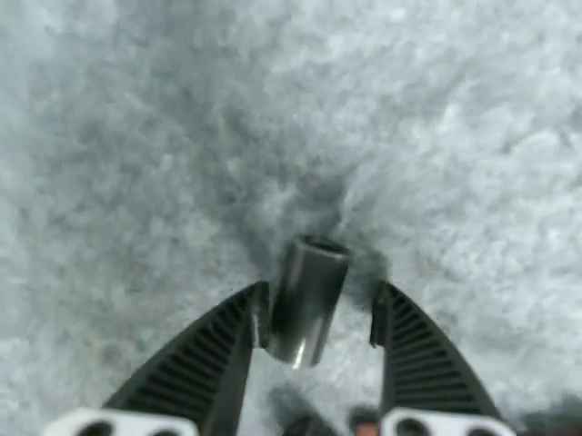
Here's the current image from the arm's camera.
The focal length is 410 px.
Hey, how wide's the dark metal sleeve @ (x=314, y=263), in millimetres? Roughly 18 millimetres.
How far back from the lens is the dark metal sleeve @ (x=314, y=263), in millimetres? Roughly 117 millimetres.
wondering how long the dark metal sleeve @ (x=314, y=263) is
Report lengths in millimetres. Roughly 39 millimetres.
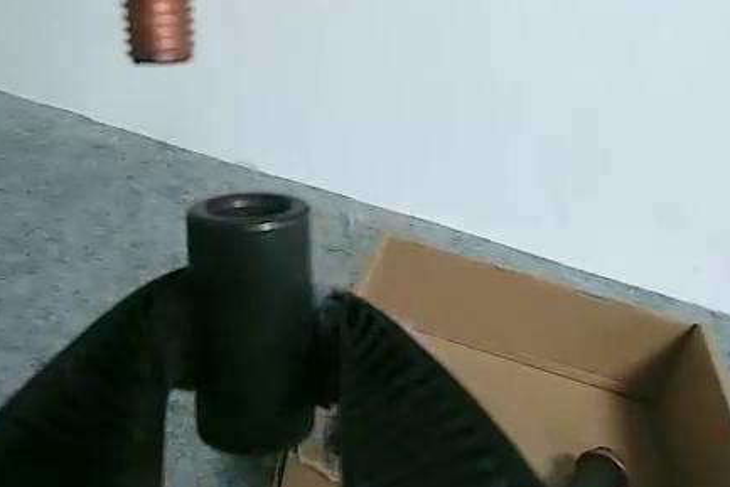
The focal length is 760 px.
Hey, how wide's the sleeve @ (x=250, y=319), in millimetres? Roughly 20 millimetres.
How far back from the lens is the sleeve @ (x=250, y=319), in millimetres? Roughly 116 millimetres.
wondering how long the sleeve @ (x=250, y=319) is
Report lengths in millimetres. Roughly 41 millimetres.
